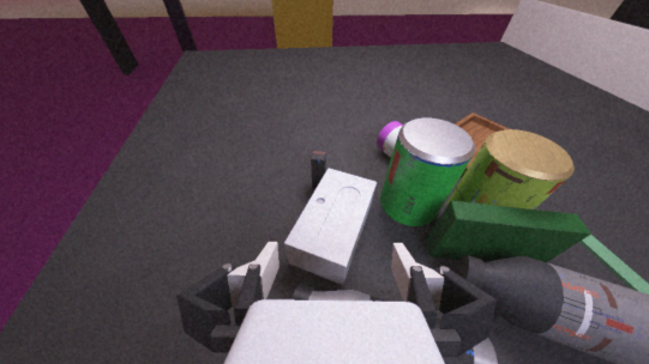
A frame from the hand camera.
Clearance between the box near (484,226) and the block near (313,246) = 2.9 inches
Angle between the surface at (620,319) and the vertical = 65°
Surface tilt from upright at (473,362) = 82°
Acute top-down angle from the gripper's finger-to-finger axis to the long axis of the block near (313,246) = 70°
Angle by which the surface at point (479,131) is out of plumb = 88°
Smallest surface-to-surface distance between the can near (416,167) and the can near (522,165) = 0.4 inches
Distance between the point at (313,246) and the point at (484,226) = 6.2 inches
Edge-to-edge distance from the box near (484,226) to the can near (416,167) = 0.6 inches
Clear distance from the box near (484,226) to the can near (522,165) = 0.2 inches
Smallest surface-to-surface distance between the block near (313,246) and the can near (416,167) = 0.5 inches
